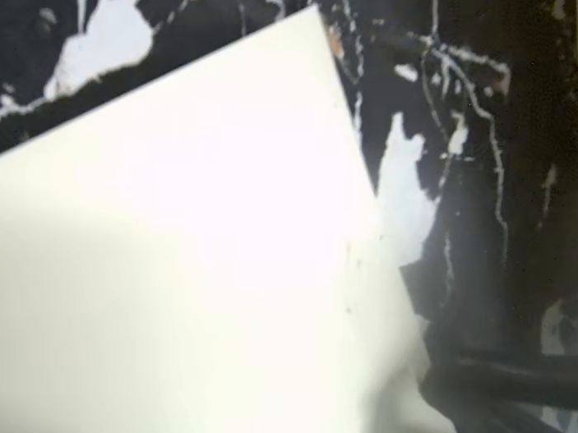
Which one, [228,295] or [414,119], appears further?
[414,119]

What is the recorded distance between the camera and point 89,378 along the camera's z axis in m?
0.086

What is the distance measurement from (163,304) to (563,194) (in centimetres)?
13.1

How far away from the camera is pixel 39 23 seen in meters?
0.086

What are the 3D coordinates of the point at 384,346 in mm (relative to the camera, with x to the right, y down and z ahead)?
(20, 28, 128)

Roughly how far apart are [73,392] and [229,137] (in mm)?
52

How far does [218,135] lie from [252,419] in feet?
0.169

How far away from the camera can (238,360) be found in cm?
10.4

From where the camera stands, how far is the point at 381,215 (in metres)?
0.131

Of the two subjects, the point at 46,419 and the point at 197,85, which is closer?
the point at 46,419

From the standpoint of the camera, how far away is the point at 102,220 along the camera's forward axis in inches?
3.50

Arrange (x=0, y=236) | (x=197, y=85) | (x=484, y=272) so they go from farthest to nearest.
(x=484, y=272) > (x=197, y=85) > (x=0, y=236)

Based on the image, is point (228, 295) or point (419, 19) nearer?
point (228, 295)

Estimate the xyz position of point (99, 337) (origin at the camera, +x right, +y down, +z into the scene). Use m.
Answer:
(-0.032, 0.019, 0.087)

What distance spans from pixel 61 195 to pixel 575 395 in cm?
9.8

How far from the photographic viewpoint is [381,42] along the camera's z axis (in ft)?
0.436

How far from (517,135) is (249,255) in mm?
92

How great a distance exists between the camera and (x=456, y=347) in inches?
5.79

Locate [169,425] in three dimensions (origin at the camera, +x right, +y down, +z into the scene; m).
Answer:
(-0.022, 0.035, 0.094)

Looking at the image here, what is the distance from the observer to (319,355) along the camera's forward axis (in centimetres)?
11.6

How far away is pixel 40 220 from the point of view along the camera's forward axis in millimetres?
83

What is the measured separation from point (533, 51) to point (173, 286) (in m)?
0.124

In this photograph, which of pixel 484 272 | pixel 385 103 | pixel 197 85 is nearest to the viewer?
pixel 197 85
